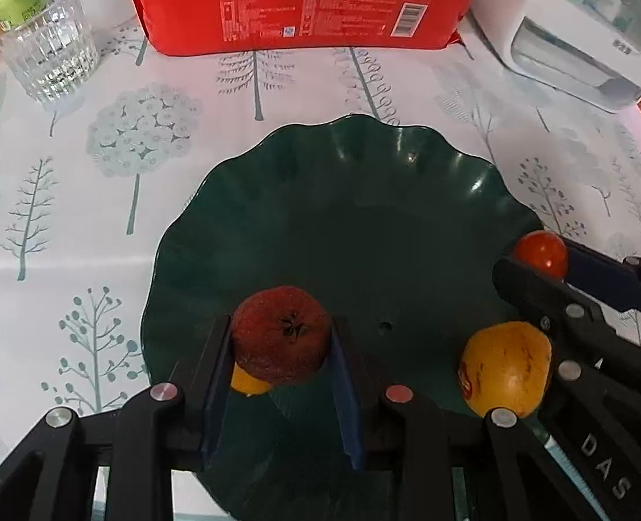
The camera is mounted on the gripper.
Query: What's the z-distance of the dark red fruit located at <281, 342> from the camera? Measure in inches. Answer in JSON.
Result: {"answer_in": 4.1}
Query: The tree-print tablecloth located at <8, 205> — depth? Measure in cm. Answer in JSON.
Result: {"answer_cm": 17.7}
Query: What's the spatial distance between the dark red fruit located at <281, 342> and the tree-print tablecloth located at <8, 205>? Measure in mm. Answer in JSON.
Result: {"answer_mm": 231}
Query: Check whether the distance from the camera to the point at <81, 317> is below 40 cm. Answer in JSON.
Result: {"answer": true}
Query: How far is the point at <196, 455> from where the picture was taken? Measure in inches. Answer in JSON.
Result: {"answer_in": 2.6}
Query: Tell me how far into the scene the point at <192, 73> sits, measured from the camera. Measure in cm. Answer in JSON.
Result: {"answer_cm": 23.4}
